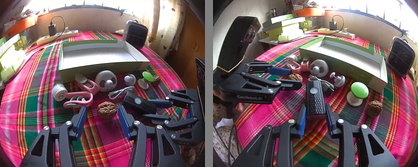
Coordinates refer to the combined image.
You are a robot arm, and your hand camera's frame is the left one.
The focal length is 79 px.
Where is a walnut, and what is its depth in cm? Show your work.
Location: (107, 111)
Edges: (97, 110), (117, 110)
Apparent span = 117 - 97 = 20 px
Real span ~ 3.0 cm
Depth = focal length * real span / apparent span = 79 * 3.0 / 20 = 11.8 cm
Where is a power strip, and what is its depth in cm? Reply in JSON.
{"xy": [57, 37], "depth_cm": 30.5}
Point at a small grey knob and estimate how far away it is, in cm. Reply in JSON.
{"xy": [130, 80], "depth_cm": 15.9}
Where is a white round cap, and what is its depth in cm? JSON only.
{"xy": [59, 90], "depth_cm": 11.2}
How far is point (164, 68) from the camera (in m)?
0.273
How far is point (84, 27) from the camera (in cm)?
46.9
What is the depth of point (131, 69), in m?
0.198
